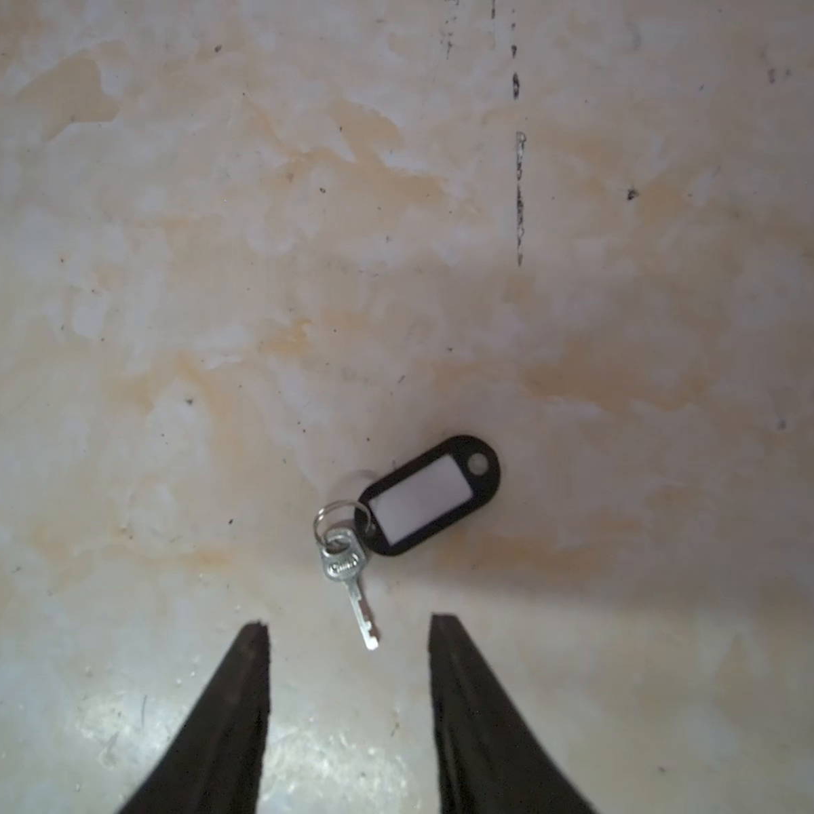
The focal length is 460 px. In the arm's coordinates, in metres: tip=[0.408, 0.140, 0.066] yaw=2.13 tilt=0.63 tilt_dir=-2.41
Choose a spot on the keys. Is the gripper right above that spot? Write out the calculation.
Keys: pixel (393, 521)
Where the gripper would land: (362, 596)
Gap right in the picture ~ 0.010 m
Gap up in the picture ~ 0.022 m
Picture right, in the arm's axes = (cos(yaw), sin(yaw)) = (cos(2.13), sin(2.13)) = (-0.531, 0.848)
Picture up, in the arm's axes = (-sin(yaw), cos(yaw)) = (-0.848, -0.531)
Move = gap right * picture right + gap up * picture up = 0.010 * (-0.531, 0.848) + 0.022 * (-0.848, -0.531) = (-0.024, -0.003) m
New position = tip + move = (0.408, 0.140) + (-0.024, -0.003) = (0.384, 0.137) m
Distance to move = sqrt((-0.024)**2 + (-0.003)**2) = 0.024 m
Lined up (within 0.02 m)? 0.024 >= 0.02, so no
